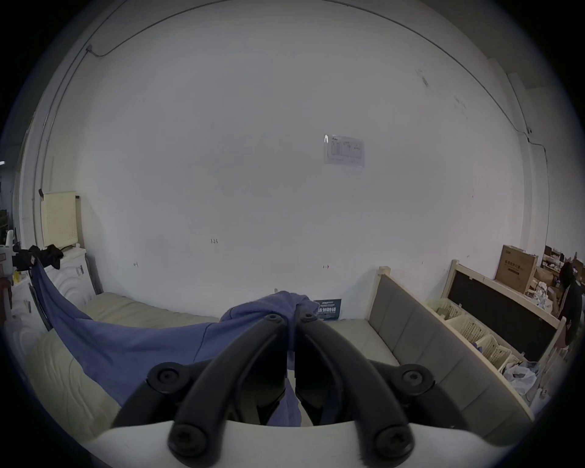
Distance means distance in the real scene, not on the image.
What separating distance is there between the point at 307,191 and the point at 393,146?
60.3 centimetres

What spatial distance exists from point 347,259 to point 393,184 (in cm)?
51.6

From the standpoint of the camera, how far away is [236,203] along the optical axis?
828 mm

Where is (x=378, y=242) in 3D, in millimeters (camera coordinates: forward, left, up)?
(928, -500, -51)

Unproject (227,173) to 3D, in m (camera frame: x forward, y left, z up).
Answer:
(0.795, 0.326, 0.305)

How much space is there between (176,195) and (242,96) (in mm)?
647

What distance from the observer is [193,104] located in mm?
692

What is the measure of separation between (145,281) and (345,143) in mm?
1507

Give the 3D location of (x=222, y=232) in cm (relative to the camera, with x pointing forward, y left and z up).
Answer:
(85.0, 36.5, 0.8)

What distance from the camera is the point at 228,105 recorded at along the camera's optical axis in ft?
2.35

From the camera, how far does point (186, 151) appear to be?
0.75 metres

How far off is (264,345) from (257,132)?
914 millimetres

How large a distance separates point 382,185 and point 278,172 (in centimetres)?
57.8

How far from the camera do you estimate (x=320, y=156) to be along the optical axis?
814mm

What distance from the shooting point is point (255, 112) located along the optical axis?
0.74m

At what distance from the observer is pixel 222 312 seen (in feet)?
3.06

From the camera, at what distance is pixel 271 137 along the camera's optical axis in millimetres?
776

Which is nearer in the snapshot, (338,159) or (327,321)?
(338,159)

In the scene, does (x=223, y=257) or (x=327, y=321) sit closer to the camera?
(x=223, y=257)

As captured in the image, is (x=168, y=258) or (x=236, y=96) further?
(x=168, y=258)

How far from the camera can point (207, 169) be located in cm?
78.2
